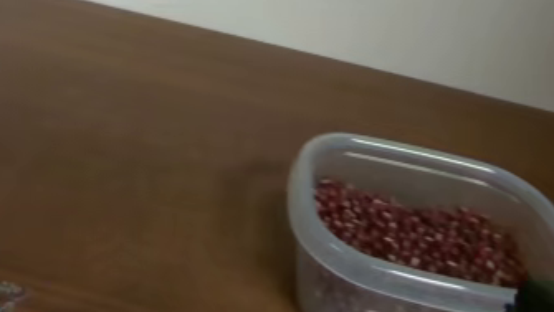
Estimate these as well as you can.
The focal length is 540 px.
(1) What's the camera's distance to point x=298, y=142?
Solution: Approx. 18.2 inches
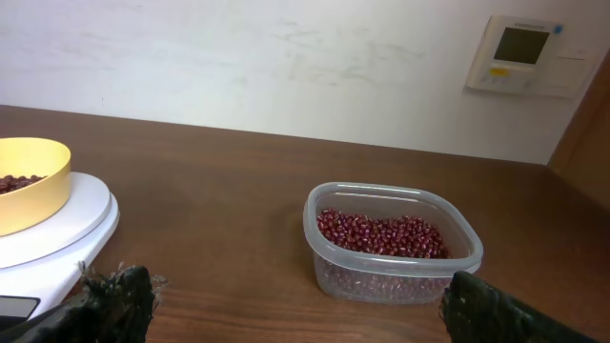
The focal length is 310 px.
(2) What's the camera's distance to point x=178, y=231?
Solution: Approx. 13.8 inches
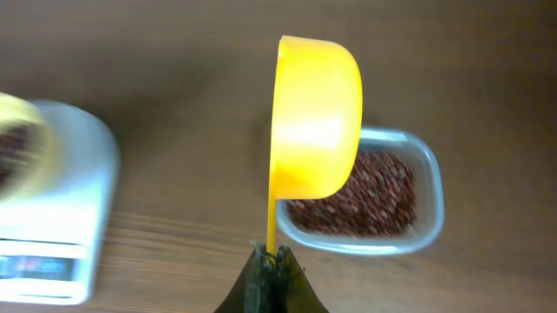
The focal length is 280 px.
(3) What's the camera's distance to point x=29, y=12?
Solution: Approx. 16.7 inches
